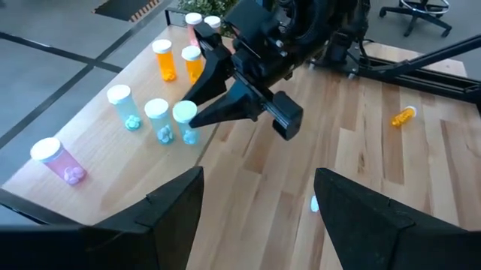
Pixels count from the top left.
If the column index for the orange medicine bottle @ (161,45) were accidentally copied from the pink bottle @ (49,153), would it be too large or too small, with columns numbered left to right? too small
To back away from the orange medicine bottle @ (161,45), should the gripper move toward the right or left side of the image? right
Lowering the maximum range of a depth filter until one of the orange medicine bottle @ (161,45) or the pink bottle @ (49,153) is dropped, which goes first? the orange medicine bottle
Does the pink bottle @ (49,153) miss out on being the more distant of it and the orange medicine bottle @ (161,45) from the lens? yes
